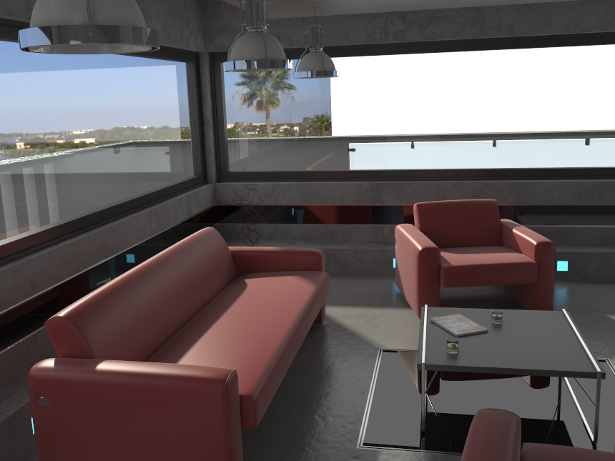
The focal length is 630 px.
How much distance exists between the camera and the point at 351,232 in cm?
720

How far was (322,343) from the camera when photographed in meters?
5.04

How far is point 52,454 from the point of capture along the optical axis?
10.4 ft

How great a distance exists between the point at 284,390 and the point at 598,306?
10.1ft

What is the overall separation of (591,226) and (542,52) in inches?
74.6

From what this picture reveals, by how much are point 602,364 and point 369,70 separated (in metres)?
3.93

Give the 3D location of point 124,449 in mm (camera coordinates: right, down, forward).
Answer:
(-877, 1049, 3060)

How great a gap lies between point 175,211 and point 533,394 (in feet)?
12.4

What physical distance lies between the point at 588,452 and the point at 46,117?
154 inches

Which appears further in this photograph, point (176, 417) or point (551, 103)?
point (551, 103)

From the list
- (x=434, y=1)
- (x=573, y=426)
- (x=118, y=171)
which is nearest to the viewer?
(x=573, y=426)

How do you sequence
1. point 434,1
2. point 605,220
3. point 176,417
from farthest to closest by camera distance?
point 605,220 → point 434,1 → point 176,417

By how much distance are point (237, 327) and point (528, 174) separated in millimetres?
4178

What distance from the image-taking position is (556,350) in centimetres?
371

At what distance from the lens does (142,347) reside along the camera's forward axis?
3.67 meters

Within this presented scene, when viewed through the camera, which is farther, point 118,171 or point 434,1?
point 118,171

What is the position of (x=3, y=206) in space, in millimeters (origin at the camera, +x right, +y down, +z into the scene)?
(-1933, -155, 4038)

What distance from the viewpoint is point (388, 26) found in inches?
262

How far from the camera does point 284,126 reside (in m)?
7.29

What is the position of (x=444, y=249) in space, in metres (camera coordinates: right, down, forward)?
(1.27, 0.17, 5.90)

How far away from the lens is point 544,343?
381cm

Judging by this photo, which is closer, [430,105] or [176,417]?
[176,417]

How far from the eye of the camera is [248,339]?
3777 millimetres
